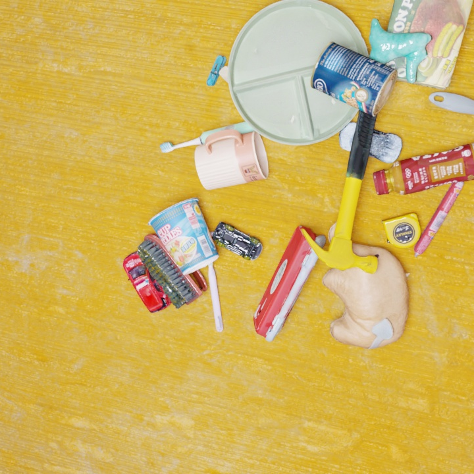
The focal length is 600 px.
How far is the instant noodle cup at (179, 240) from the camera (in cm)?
104.4
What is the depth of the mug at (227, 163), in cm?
100.9
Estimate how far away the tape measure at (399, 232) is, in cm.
101.3
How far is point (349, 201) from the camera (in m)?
0.95
